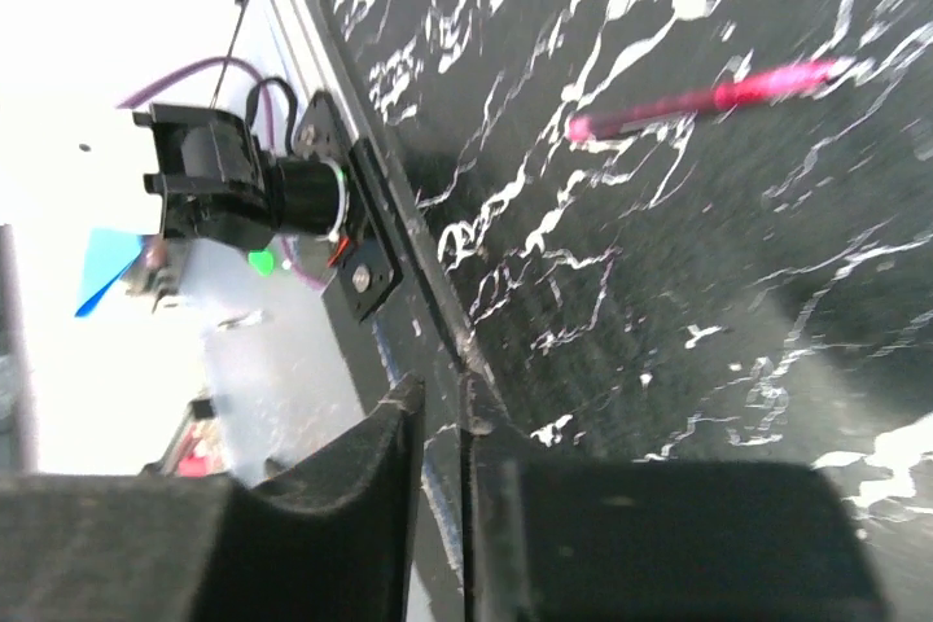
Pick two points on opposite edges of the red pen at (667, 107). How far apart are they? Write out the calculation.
Actual size ≈ 12.3 cm
Opposite edges: (567, 131), (847, 67)
Size in the image = √((847 − 567)² + (131 − 67)²) = 287 px
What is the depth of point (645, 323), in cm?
26.4
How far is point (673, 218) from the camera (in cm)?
25.0
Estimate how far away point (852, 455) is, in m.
0.20
